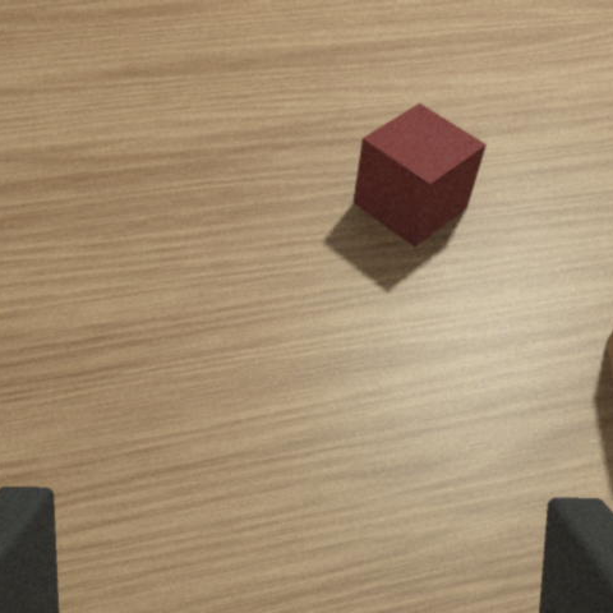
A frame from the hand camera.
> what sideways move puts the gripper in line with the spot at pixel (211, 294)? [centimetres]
4.4 centimetres to the left.
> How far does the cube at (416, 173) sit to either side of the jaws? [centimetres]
5.4 centimetres to the right.
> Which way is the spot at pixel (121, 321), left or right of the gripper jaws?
Left.
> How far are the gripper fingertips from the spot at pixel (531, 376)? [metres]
0.267 metres.
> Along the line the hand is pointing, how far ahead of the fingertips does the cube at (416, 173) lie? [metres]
0.276 metres.
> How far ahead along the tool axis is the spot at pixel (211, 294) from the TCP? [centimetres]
26.8 centimetres.
